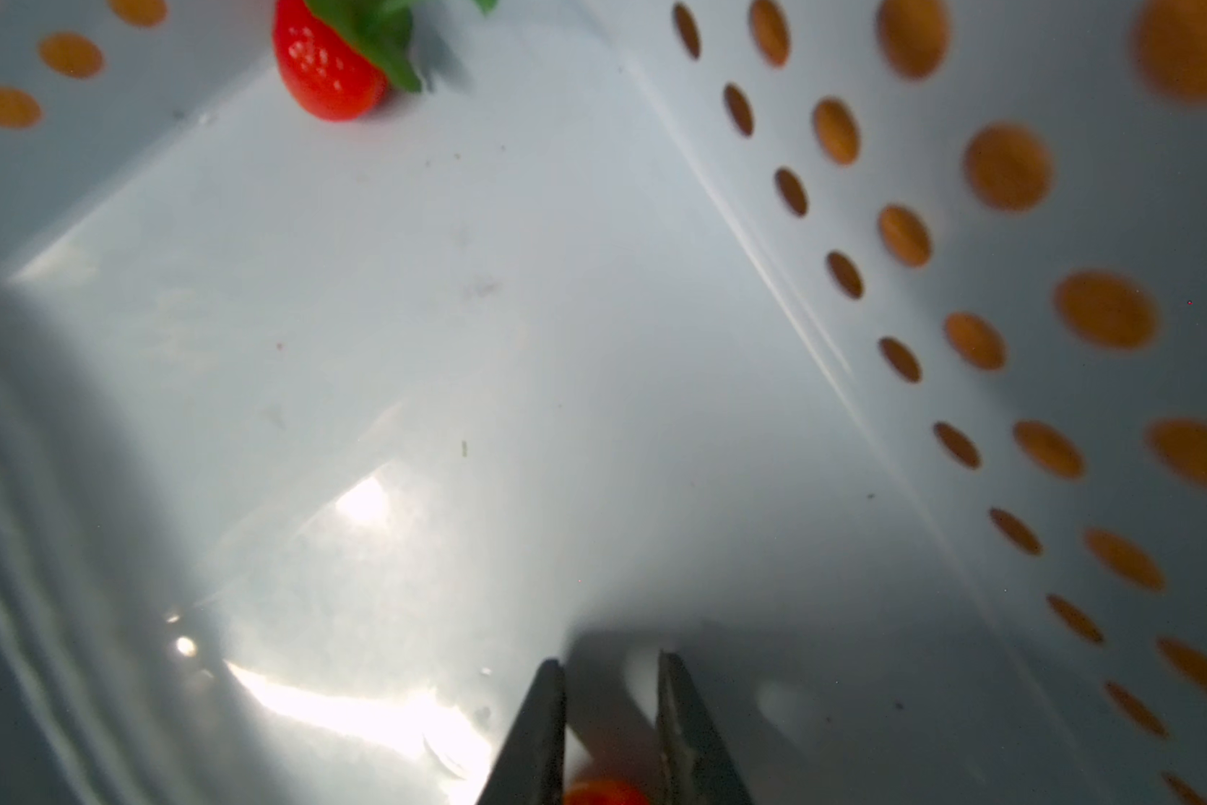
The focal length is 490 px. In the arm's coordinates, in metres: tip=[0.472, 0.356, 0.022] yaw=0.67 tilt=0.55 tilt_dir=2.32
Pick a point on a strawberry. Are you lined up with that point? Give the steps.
Strawberry: at (340, 36)
Spot straight below the gripper: (595, 671)
Gap right in the picture ≈ -0.048 m
Gap up in the picture ≈ 0.116 m
Picture right, in the arm's axes = (cos(yaw), sin(yaw)) = (cos(0.67), sin(0.67)) = (0.784, 0.621)
Picture up, in the arm's axes = (-sin(yaw), cos(yaw)) = (-0.621, 0.784)
Move = gap right × picture right + gap up × picture up = -0.048 × (0.784, 0.621) + 0.116 × (-0.621, 0.784) = (-0.110, 0.061) m
New position = tip + move = (0.472, 0.356) + (-0.110, 0.061) = (0.362, 0.417) m
Distance to move = √((-0.110)² + 0.061²) = 0.126 m
Lined up (within 0.02 m)? 0.126 ≥ 0.02, so no
